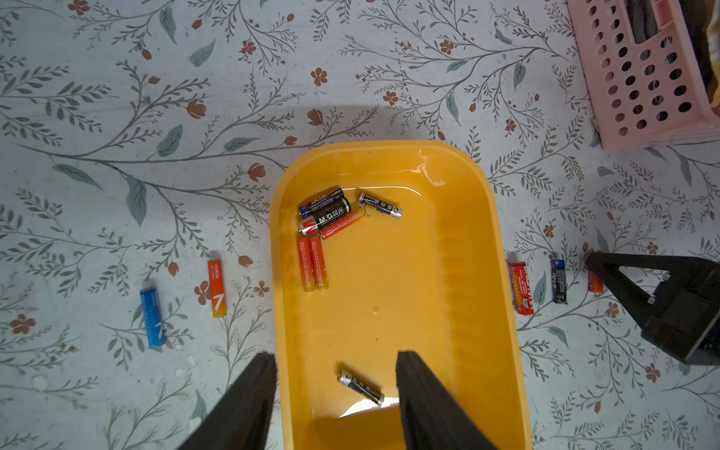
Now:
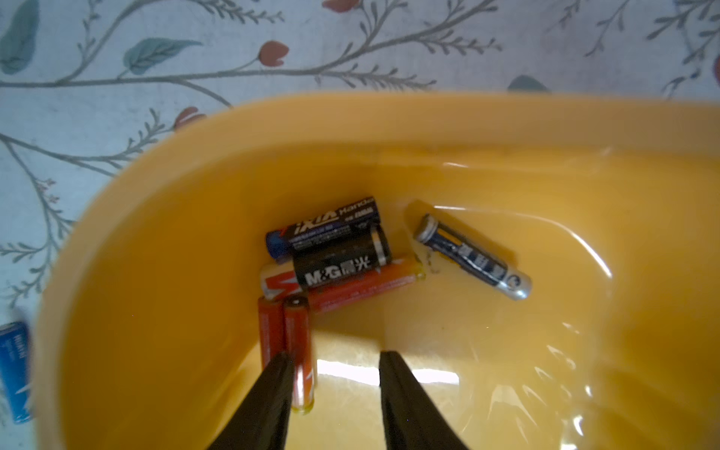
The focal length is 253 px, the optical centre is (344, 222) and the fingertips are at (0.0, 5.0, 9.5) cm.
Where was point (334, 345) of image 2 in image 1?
[335, 253]
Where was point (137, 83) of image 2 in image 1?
[230, 155]
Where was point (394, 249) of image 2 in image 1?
[351, 204]
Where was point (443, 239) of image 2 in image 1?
[368, 198]
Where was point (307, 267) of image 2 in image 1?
[319, 216]
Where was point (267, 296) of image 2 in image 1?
[303, 232]
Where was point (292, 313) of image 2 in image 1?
[314, 239]
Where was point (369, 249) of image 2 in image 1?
[342, 205]
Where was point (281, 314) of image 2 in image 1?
[308, 241]
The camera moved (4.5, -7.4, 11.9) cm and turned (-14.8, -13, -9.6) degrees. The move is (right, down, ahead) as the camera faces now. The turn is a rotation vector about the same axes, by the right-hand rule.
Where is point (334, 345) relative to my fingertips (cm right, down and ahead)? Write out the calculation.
Same point in image 1: (335, 253)
Lens distortion: small
With the camera's turn undone = (335, 253) rotated by (14.8, 13, 9.6) degrees = (394, 190)
Parallax in y = 190 - 345 = -155 px
Pixels from centre = 190 - 222 = -32 px
Depth = (focal length * move down - pixels from centre * move ahead) / parallax = (253 * (-7.4) - (-32) * 11.9) / (-155) = (-1872.2 - (-380.8)) / (-155) = -1491.4 / (-155) = 9.6 cm
Right of the camera ~ -0.4 cm
Down from the camera ~ 4.4 cm
From the fingertips = (right, down, depth) - fingertips = (-0.4, 4.4, 9.6) - (0.0, 5.0, 9.5) = (-0.4, -0.6, 0.1) cm
If I closed now, would that point be between the fingertips? yes
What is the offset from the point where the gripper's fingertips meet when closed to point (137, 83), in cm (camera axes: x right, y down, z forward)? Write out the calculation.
Same point in image 1: (230, 155)
Lens distortion: small
With the camera's turn undone = (230, 155) rotated by (14.8, 13, 9.6) degrees = (303, 71)
Parallax in x = 303 - 137 = 166 px
Pixels from centre = 303 - 344 = -41 px
Depth = (focal length * move right - pixels from centre * move ahead) / parallax = (253 * 4.5 - (-41) * 11.9) / 166 = (1138.5 - (-487.9)) / 166 = 1626.4 / 166 = 9.8 cm
Right of the camera ~ -8.1 cm
Down from the camera ~ -5.1 cm
From the fingertips = (right, down, depth) - fingertips = (-8.1, -5.1, 9.8) - (0.0, 5.0, 9.5) = (-8.1, -10.1, 0.3) cm
If I closed now, would that point be between the fingertips? no
